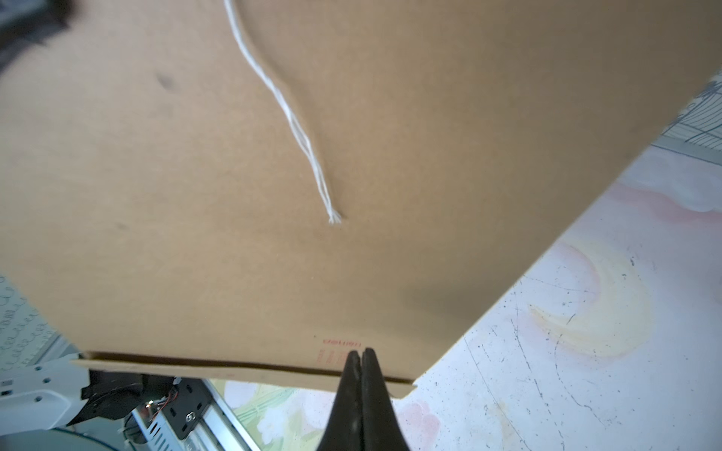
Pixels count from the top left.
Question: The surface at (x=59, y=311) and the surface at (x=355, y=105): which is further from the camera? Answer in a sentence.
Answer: The surface at (x=59, y=311) is further away.

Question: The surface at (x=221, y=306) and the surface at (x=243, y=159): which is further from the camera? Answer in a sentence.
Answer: The surface at (x=221, y=306) is further away.

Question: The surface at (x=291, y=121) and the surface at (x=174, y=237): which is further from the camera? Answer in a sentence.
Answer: The surface at (x=174, y=237) is further away.

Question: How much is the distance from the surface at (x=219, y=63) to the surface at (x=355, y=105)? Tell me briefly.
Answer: roughly 36 millimeters

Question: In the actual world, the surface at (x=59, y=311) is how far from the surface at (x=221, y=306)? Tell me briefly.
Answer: About 82 millimeters apart.

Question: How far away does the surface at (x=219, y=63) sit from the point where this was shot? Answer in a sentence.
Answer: It's about 65 millimeters away.

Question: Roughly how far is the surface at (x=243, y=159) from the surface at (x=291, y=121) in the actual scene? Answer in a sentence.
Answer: I'd say 21 millimeters.

